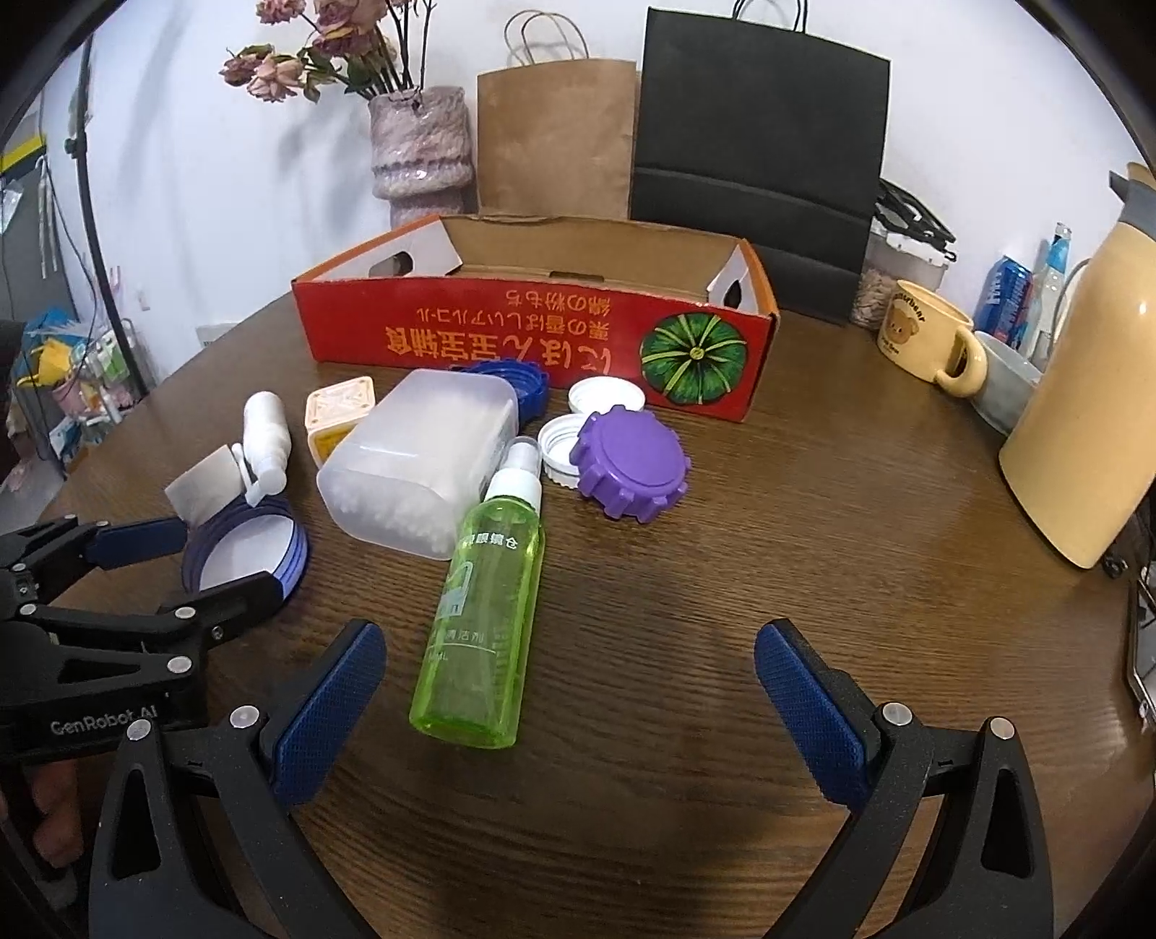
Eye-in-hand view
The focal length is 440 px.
Up or down: where is the frosted plastic container at x=407, y=474 in the image relative to the red cardboard box at x=676, y=311? Answer: down
Which way does the red cardboard box at x=676, y=311 have to go in the picture to reach the purple lid at x=632, y=464? Up or down? Answer: down
what's the camera-frame offset from the blue lid at x=532, y=383 to the purple lid at x=632, y=464 (left/right, up/down, forward/back)? Answer in cm. Roughly is fine. Use signs: + is right and up and forward. Answer: 5, -5, -6
